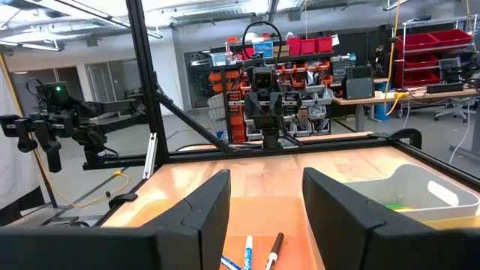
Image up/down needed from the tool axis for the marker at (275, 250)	down
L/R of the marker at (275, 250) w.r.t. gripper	right
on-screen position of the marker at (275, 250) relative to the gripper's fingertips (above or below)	below
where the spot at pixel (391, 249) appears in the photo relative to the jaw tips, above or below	below
